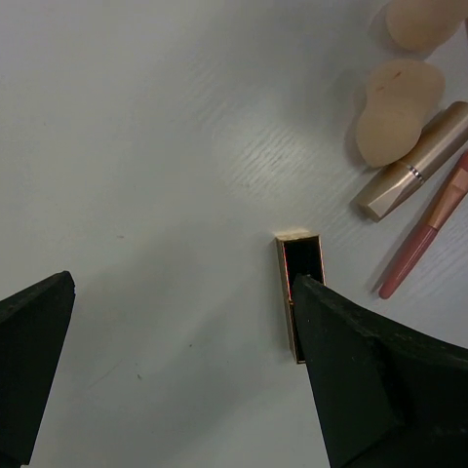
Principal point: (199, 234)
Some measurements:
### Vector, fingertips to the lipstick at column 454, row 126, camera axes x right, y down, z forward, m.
0.148, -0.079, 0.061

